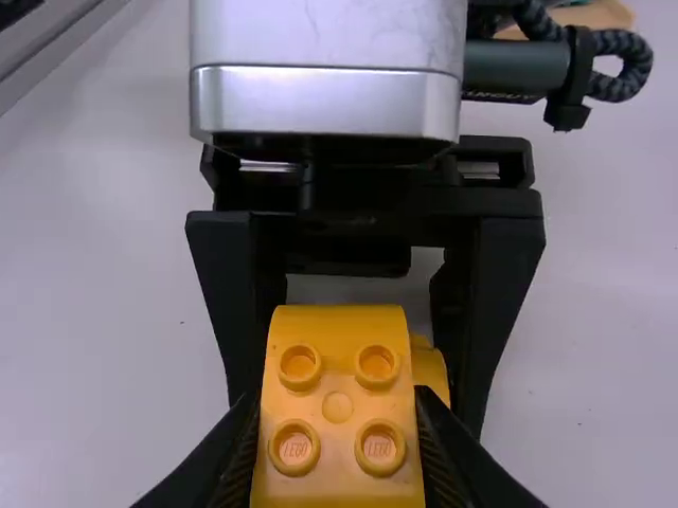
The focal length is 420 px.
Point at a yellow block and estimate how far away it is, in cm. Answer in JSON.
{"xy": [337, 428], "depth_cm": 8.5}
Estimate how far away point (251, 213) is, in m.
0.116
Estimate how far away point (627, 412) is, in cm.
14.3
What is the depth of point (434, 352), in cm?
12.0
